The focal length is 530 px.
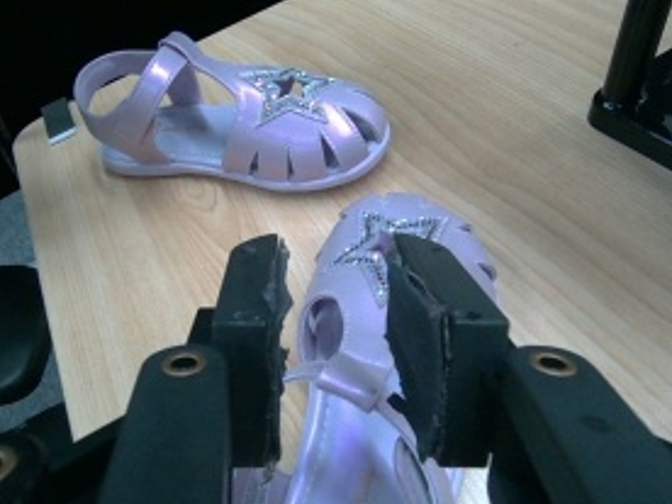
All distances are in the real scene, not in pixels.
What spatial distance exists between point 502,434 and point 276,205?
0.699 feet

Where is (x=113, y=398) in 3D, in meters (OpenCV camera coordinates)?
(-0.095, 0.063, 0.219)

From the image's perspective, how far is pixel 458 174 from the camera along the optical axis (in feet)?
0.876

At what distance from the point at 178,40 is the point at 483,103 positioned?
16.5 centimetres

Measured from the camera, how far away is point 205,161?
0.287 metres

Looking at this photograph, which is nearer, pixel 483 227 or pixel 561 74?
pixel 483 227

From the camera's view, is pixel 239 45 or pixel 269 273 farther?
pixel 239 45

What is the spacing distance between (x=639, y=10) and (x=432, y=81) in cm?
11.3

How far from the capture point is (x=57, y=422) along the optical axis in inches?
12.04

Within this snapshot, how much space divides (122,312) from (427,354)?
0.204 meters

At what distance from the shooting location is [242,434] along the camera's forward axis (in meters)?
0.077

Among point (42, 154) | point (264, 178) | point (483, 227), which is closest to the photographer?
point (483, 227)

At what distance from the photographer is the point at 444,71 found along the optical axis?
0.322 meters

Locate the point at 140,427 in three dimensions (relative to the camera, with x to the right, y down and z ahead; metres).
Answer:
(-0.022, 0.019, 0.057)

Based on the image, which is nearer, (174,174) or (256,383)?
(256,383)

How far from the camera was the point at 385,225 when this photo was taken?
0.641 feet

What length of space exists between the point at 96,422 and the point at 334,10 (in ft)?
1.067

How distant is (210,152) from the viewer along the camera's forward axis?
0.291 metres

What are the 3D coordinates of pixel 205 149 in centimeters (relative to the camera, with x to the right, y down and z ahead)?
(-7.3, -5.8, 29.2)

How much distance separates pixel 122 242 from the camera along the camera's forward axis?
27.7cm

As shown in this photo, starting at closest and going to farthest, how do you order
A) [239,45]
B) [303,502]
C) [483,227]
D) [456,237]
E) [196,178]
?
[303,502] < [456,237] < [483,227] < [196,178] < [239,45]

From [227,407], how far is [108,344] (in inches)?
7.88

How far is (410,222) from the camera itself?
196 mm
